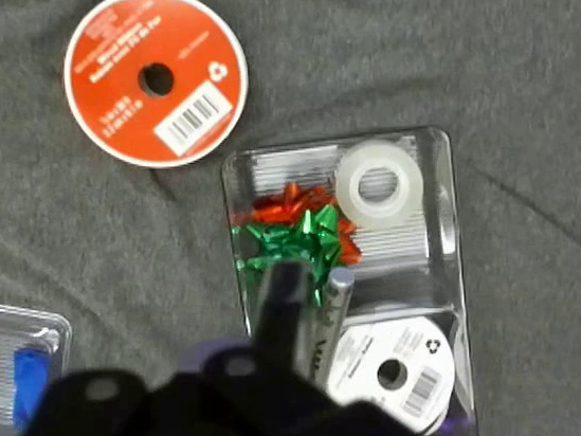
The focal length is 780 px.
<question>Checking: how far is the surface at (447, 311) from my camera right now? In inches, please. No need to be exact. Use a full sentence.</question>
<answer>Measured from the camera, the surface at (447, 311) is 20 inches away.</answer>
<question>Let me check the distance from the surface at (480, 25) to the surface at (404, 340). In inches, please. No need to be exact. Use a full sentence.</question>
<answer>Between the surface at (480, 25) and the surface at (404, 340), the distance is 8 inches.</answer>
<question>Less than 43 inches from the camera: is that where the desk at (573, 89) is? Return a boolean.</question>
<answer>true</answer>
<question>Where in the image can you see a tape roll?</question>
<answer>(380, 155)</answer>
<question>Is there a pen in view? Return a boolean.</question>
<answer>true</answer>
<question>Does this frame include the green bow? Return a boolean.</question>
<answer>true</answer>
